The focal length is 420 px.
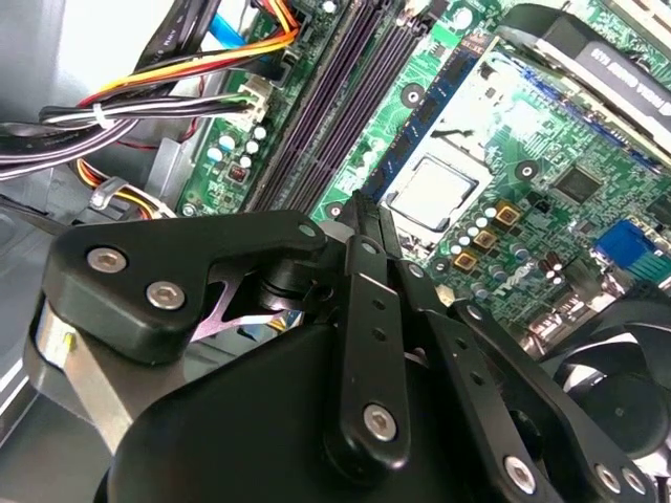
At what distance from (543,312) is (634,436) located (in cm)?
11.1

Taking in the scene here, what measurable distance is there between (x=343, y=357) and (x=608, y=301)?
8.19 inches

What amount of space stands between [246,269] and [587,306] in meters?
0.216

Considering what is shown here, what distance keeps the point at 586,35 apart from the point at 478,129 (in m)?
0.086

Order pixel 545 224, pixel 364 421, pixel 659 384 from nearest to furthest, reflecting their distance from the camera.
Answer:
1. pixel 364 421
2. pixel 659 384
3. pixel 545 224

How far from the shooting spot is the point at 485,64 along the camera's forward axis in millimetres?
192

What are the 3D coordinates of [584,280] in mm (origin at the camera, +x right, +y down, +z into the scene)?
(150, 19, 247)

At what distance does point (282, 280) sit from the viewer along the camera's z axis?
0.109 m

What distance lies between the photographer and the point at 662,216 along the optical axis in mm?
225

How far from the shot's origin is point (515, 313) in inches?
10.97

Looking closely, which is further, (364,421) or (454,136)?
(454,136)

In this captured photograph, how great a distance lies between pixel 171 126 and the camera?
226mm

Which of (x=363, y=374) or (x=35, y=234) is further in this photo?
(x=35, y=234)

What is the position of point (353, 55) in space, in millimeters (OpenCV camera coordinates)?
(9, -88, 188)

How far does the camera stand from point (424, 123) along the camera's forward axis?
208 mm

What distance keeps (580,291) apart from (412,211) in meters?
0.115

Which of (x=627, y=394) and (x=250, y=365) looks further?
(x=627, y=394)

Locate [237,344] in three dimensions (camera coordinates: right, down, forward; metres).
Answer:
(-0.074, 0.073, 0.319)

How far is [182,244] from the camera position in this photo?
0.279 feet

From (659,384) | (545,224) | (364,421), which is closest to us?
(364,421)

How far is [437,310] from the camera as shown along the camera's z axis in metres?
0.114

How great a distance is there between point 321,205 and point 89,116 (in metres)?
0.122

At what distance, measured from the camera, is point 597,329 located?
212mm
